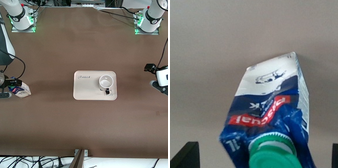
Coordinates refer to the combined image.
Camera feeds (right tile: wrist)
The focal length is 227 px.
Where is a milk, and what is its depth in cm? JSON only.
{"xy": [272, 101], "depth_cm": 18.2}
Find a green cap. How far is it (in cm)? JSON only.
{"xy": [272, 163], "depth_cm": 13.8}
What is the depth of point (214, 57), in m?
0.326
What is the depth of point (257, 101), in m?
0.199
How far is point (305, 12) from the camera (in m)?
0.309
